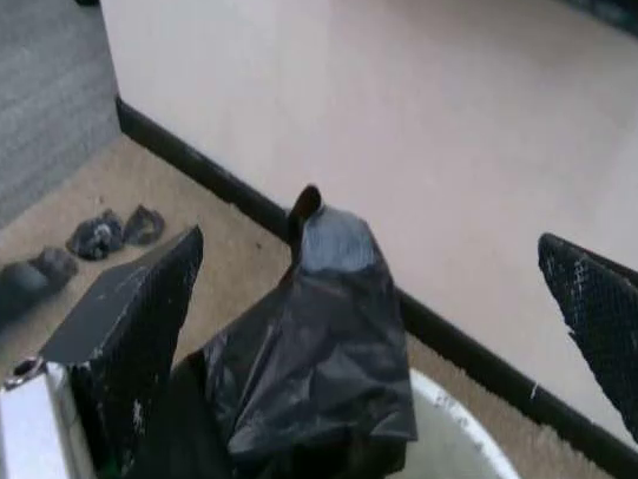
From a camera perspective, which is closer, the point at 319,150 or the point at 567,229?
the point at 567,229

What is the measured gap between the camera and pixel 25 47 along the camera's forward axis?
84.9cm

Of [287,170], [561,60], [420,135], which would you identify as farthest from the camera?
[287,170]

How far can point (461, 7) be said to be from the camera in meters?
0.356

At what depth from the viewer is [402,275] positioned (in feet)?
1.842

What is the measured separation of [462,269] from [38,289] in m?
0.594

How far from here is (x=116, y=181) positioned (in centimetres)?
68.1

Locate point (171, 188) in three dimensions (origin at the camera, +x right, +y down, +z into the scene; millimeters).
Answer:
(-263, -69, 686)

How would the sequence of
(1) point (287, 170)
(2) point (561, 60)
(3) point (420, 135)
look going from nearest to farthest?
1. (2) point (561, 60)
2. (3) point (420, 135)
3. (1) point (287, 170)

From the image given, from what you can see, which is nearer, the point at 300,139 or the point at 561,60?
the point at 561,60

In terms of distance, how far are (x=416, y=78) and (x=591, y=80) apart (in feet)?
0.522

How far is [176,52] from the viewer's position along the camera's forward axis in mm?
581

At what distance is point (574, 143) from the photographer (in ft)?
1.189

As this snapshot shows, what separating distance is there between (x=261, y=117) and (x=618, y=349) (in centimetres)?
51.8

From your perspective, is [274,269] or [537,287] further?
[274,269]

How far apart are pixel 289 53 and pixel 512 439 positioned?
0.491 metres

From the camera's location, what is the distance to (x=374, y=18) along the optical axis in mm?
402

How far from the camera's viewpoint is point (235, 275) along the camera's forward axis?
61.1cm

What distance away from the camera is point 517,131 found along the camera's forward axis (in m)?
0.384

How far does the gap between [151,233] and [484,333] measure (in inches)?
20.62

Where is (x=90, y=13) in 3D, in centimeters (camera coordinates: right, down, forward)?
(-57.7, -42.7, 96.1)

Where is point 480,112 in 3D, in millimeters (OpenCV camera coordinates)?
(168, -99, 394)

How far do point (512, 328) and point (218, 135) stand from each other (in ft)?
1.592
